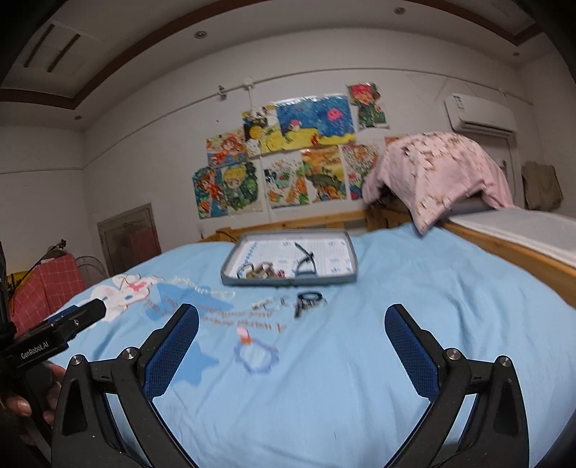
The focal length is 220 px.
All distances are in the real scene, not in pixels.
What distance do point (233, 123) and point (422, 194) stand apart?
1.35 m

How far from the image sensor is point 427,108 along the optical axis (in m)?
1.20

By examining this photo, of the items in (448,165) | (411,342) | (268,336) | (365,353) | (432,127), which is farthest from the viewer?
(432,127)

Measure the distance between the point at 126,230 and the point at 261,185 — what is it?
1428mm

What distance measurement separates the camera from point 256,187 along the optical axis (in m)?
1.49

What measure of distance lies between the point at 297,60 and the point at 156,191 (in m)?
1.54

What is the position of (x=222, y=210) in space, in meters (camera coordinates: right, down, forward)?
(-0.490, -0.237, 1.552)

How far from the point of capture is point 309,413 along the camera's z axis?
7.22 inches

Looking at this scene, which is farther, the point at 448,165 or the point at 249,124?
the point at 249,124

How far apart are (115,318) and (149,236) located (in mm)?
1624

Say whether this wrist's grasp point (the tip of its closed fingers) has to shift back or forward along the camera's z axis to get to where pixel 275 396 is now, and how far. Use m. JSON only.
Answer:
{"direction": "forward", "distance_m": 0.085}

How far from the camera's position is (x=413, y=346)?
0.239ft

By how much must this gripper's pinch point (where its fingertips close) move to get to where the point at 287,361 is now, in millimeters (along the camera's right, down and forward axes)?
(-4, 125, 142)

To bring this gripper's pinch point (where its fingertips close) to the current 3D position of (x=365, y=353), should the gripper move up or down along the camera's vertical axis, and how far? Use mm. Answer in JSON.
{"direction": "down", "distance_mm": 103}

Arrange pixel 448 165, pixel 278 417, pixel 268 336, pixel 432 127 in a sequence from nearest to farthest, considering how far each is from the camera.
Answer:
pixel 278 417
pixel 268 336
pixel 448 165
pixel 432 127

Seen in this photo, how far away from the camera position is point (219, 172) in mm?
1491

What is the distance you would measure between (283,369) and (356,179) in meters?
1.36

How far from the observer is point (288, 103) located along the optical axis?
132.6 cm

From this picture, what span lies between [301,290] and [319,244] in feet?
0.77

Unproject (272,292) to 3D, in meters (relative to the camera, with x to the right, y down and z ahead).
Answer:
(-0.041, 0.119, 0.521)

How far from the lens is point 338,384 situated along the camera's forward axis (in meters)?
0.21

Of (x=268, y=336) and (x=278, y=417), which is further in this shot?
(x=268, y=336)

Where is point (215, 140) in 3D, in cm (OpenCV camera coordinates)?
(-54.7, -75.5, 143.9)

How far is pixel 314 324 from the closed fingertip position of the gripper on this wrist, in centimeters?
24.0

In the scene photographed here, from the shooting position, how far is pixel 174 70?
131.7 cm

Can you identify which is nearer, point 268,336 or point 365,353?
point 365,353

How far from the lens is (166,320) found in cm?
38.6
